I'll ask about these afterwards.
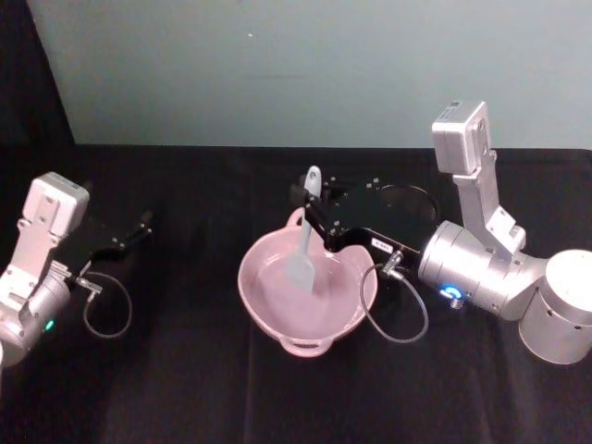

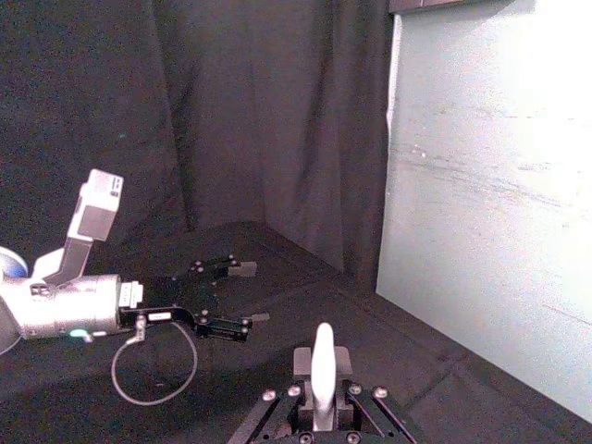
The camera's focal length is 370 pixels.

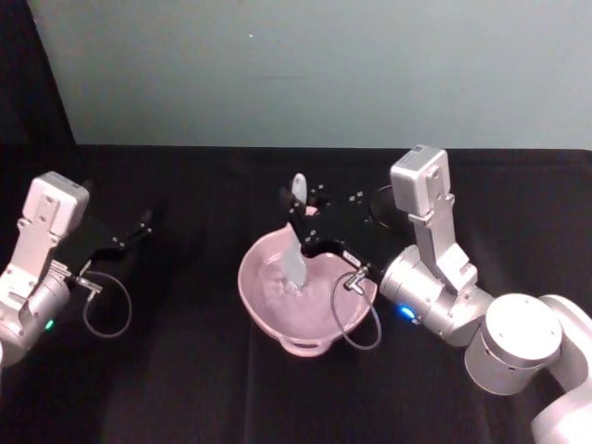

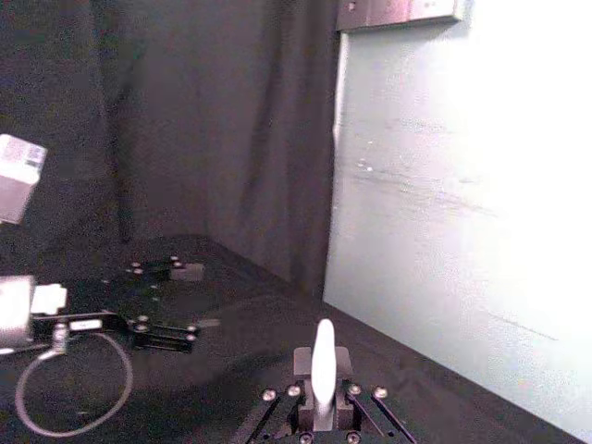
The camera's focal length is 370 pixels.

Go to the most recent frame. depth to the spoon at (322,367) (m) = 0.139
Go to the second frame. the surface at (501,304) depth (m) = 0.756
